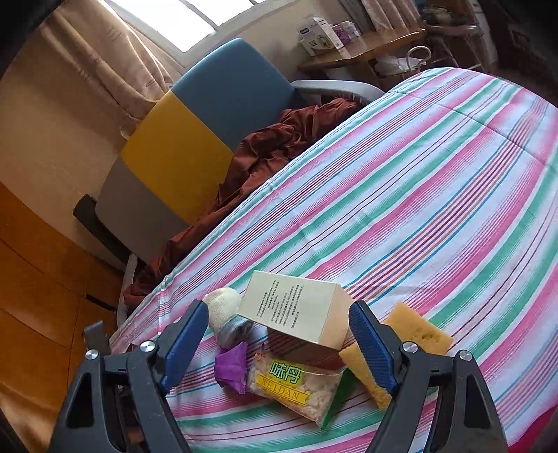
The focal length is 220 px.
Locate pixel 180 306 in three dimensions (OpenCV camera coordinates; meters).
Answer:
(-0.183, 0.116, 0.361)

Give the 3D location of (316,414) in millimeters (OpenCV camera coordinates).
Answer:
(32, 139, 132)

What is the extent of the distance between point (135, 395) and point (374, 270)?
0.670 ft

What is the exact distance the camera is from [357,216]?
23.7 cm

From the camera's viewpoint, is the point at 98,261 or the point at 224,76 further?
the point at 98,261

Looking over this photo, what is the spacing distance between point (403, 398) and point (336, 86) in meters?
0.69

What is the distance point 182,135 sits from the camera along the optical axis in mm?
726

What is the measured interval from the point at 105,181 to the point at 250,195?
0.89 m

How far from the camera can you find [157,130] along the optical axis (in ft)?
2.29

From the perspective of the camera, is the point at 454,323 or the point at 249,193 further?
the point at 249,193

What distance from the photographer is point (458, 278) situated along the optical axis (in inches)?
5.28

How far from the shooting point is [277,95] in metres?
0.70

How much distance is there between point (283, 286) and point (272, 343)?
0.08 metres

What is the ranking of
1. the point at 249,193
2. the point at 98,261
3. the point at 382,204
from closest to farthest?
the point at 382,204 → the point at 249,193 → the point at 98,261

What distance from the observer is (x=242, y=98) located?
691 millimetres

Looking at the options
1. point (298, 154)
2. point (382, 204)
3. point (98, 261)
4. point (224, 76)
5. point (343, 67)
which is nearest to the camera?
point (382, 204)

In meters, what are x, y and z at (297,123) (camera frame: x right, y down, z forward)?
(0.055, -0.331, 0.519)

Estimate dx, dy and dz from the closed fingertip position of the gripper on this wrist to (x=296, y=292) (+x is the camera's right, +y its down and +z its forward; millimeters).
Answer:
(15, 3, 46)

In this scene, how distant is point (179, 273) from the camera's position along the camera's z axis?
16.84 inches

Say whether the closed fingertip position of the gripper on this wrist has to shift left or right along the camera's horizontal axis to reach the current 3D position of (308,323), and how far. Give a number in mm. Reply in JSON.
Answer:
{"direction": "right", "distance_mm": 22}

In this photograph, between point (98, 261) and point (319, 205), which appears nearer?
point (319, 205)

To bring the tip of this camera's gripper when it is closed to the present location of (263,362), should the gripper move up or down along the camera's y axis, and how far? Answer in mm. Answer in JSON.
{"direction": "down", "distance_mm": 79}

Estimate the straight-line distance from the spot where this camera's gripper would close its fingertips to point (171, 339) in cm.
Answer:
7.0

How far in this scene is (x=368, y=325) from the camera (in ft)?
0.30

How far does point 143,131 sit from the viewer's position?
69.2cm

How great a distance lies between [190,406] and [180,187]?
82.9 cm

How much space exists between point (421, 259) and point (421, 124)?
22.4 centimetres
